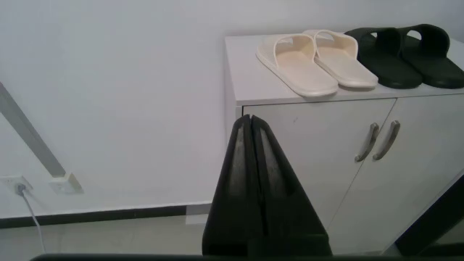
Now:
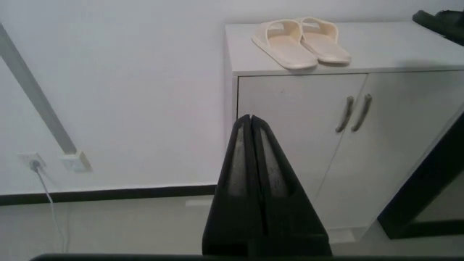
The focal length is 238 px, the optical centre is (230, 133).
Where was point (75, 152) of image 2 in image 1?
[63, 175]
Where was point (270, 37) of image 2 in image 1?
[278, 54]
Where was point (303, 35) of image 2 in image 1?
[317, 51]
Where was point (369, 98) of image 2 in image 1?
[396, 125]
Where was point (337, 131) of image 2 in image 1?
[357, 160]
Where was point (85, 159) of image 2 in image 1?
[75, 181]
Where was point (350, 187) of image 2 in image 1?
[367, 214]
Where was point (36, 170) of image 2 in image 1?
[22, 194]
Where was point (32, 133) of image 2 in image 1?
[13, 156]
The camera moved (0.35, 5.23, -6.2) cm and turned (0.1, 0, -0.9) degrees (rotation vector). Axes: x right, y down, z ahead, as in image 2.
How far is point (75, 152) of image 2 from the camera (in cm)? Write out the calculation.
In image 1: (63, 175)
Lens distortion: small
Without the rotation = (63, 175) rotated by (-0.1, 0, 0.9) degrees = (62, 173)
Shift in y = 173 − 152 = 21 px
Pixels from centre = 173 − 133 = 40 px
Depth = (focal length × move down − pixels from centre × move ahead) ÷ shift = (238 × 5.23 − 40 × (-6.2)) ÷ 21 = (1244.74 − (-248)) ÷ 21 = 1492.74 ÷ 21 = 71.1 cm
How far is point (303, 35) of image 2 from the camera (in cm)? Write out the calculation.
In image 1: (317, 51)
Lens distortion: small
Without the rotation = (317, 51) rotated by (-0.1, 0, 0.9) degrees = (318, 53)
Shift in y = 53 − 35 = 18 px
Pixels from centre = 53 − 133 = -80 px
Depth = (focal length × move down − pixels from centre × move ahead) ÷ shift = (238 × 5.23 − (-80) × (-6.2)) ÷ 18 = (1244.74 − 496) ÷ 18 = 748.74 ÷ 18 = 41.6 cm
